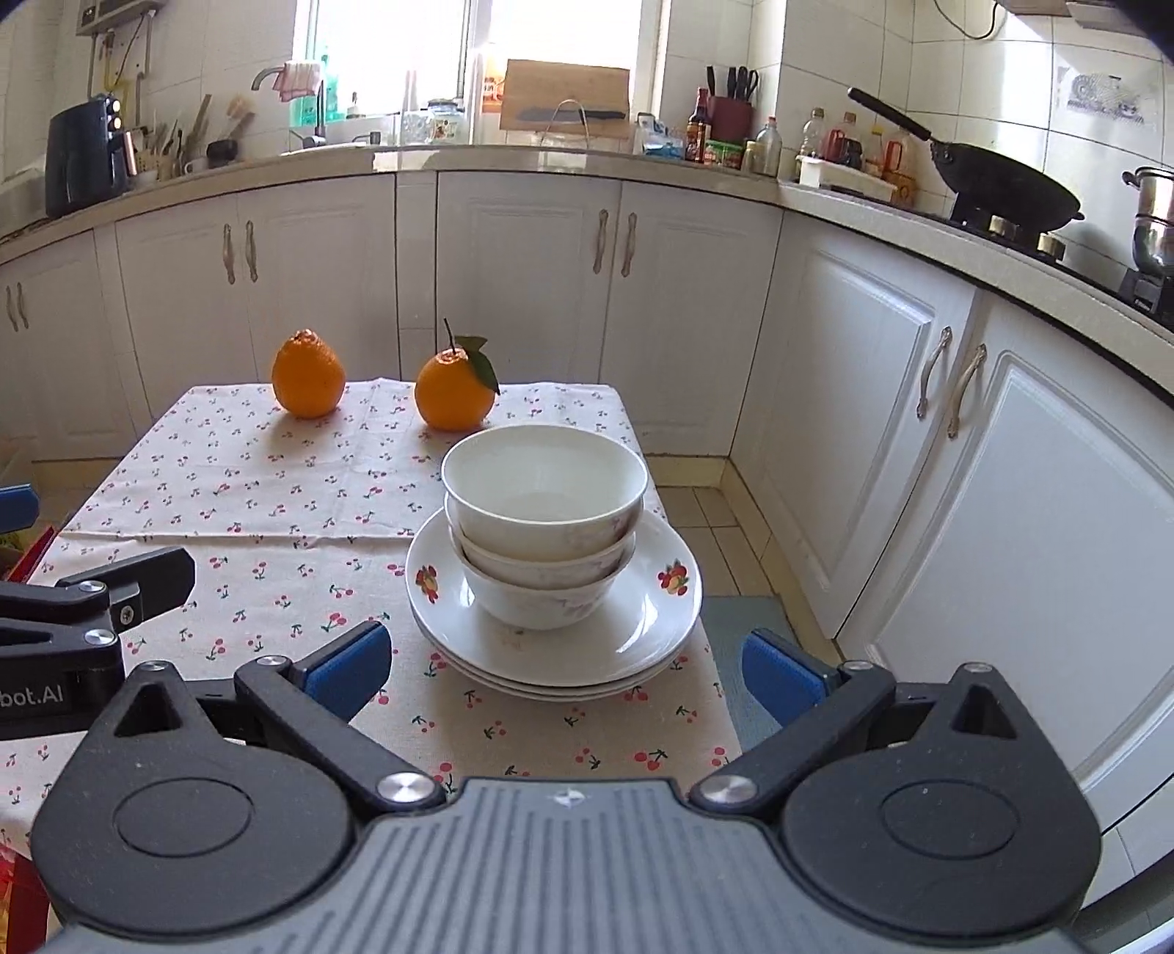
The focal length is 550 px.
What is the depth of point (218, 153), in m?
1.12
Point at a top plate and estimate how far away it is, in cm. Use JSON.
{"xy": [650, 607], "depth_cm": 35.3}
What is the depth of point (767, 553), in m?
1.22
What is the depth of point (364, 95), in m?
1.21
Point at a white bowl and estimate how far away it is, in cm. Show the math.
Position in the image: (536, 492)
Opposite edges: (446, 490), (642, 496)
Size in the image = sqrt((642 - 446)^2 + (496 - 490)^2) = 196 px
True size ≈ 10.6 cm
Depth = focal length * true size / size in the image = 550 * 10.6 / 196 = 29.7 cm
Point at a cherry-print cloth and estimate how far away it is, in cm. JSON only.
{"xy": [295, 521], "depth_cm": 41.2}
